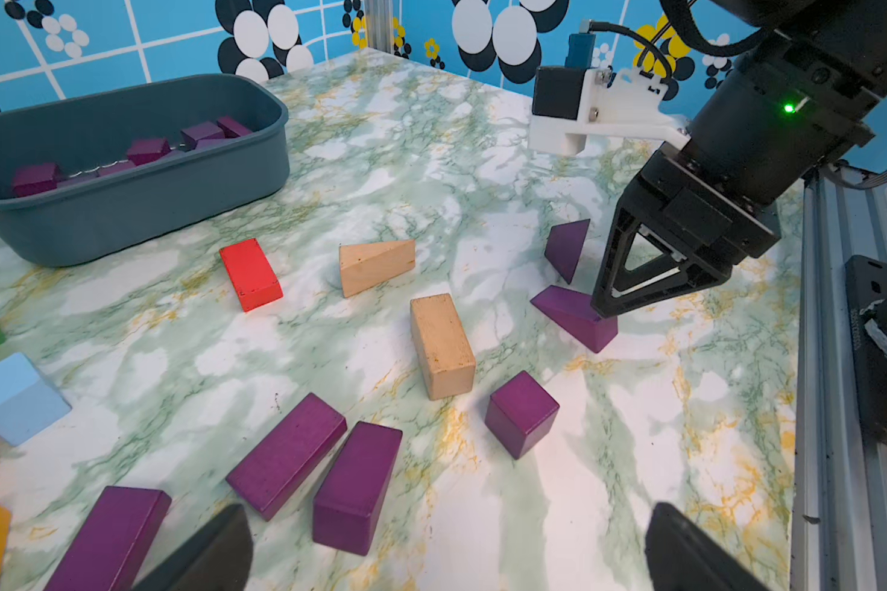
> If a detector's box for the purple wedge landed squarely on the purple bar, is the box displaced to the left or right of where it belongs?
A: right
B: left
B
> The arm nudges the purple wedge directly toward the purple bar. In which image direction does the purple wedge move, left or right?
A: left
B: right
A
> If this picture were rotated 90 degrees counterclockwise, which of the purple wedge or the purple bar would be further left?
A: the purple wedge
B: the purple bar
A
